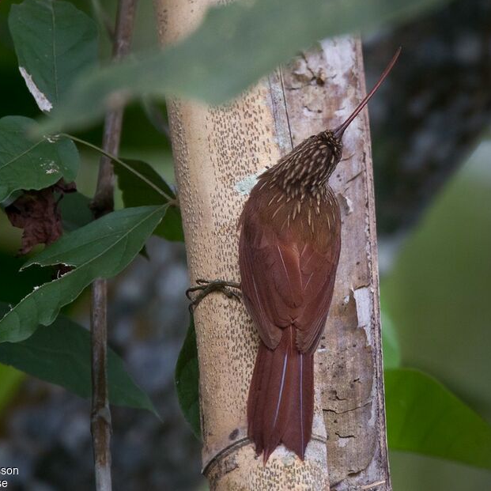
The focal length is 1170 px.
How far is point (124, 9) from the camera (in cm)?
80.7
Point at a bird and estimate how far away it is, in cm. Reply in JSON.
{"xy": [292, 282], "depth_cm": 67.3}
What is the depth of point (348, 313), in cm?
65.8
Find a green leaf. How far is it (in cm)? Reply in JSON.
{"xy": [85, 264], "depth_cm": 65.5}
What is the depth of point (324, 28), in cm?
38.0
